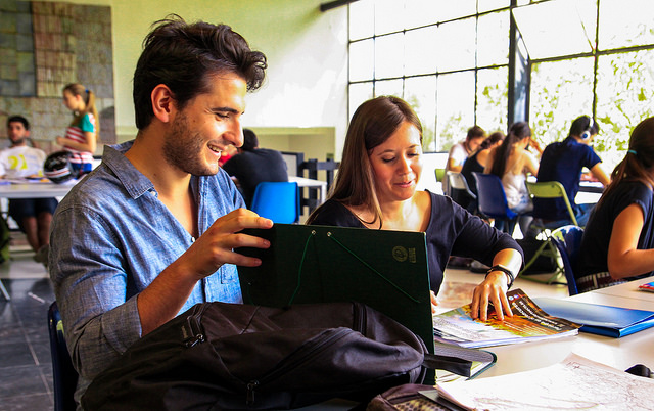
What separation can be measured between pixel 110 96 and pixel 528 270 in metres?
6.89

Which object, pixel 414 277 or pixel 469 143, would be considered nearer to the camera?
pixel 414 277

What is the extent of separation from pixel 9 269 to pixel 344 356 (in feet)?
19.3

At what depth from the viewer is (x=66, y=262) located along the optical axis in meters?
1.10

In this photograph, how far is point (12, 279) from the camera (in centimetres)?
529

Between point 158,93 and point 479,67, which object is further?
point 479,67

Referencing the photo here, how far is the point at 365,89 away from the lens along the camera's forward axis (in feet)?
36.3

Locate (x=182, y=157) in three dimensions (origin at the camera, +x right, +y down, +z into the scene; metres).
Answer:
(-0.32, -0.10, 1.29)

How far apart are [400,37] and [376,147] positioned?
8763 millimetres

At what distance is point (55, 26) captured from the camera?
28.5 feet

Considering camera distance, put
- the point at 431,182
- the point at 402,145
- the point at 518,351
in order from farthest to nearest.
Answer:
the point at 431,182, the point at 402,145, the point at 518,351

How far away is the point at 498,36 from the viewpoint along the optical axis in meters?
8.12

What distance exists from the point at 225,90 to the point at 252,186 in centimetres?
356

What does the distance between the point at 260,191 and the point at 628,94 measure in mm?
3988

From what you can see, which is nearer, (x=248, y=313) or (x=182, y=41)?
(x=248, y=313)

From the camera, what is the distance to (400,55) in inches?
399

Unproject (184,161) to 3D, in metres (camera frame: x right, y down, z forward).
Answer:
(-0.31, -0.10, 1.30)

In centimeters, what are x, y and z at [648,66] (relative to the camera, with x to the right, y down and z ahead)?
(322, -139, 592)

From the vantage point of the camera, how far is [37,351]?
3424mm

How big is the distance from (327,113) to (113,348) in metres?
10.5

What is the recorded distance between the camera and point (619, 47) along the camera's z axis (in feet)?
20.1

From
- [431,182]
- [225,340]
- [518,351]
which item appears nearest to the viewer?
[225,340]

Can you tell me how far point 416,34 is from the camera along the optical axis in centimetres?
973
